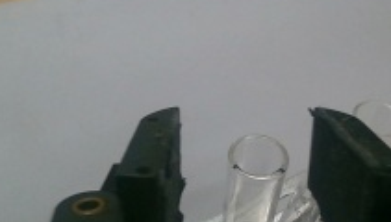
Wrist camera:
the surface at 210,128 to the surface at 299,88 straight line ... 80 millimetres.
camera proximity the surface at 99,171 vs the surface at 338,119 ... The surface at 338,119.
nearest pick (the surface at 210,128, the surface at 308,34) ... The surface at 210,128.
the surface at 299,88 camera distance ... 292 millimetres.
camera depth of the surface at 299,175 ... 236 millimetres.
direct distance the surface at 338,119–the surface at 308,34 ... 257 millimetres.
